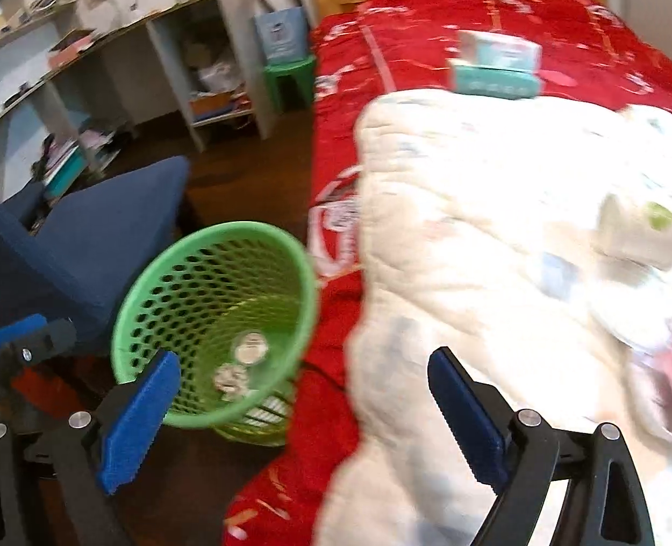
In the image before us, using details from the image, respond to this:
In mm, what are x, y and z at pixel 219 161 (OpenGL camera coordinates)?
(-539, 525, -1422)

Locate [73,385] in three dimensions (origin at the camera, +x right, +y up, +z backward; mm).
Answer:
(-593, -271, -553)

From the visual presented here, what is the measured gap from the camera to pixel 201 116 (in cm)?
139.4

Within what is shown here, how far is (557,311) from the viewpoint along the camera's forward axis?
188 mm

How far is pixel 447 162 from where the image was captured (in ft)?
1.004

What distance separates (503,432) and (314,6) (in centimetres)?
183.1

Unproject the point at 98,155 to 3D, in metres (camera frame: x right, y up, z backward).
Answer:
(-1.454, 0.725, -1.568)

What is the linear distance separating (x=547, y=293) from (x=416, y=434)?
129 mm

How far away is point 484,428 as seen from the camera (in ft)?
0.241

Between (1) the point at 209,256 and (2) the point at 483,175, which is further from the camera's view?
(1) the point at 209,256

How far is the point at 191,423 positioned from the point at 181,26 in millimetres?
1737

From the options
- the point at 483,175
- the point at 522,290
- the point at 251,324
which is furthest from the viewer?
the point at 251,324

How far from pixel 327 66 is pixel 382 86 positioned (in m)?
0.422

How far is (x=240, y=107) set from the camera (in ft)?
4.450

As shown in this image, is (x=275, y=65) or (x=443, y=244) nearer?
(x=443, y=244)

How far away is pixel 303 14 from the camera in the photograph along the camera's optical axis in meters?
1.259

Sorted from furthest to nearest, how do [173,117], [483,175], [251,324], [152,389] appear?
[173,117] > [251,324] > [483,175] > [152,389]

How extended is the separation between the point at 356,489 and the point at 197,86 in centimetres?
171.1

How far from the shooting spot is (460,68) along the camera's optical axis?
432 millimetres

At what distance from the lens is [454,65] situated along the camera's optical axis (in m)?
0.440

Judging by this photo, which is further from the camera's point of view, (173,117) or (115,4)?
(173,117)

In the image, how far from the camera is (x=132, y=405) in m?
0.071

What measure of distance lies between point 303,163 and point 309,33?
74.4 centimetres
